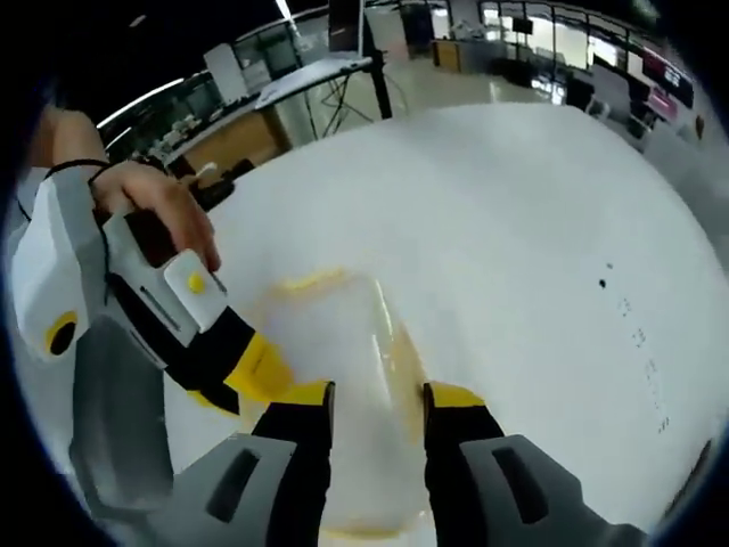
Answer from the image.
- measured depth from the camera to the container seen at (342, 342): 215 millimetres.
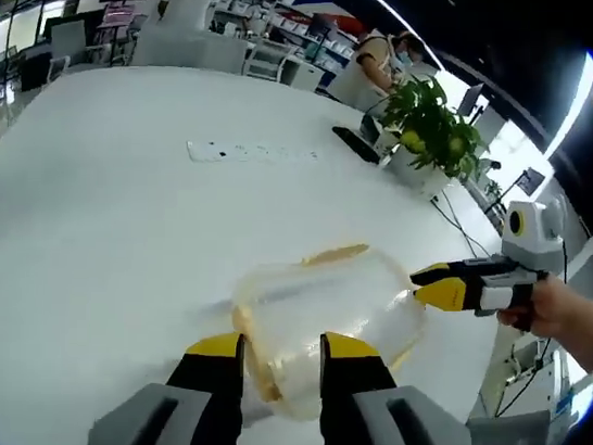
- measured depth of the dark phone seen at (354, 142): 642 millimetres.
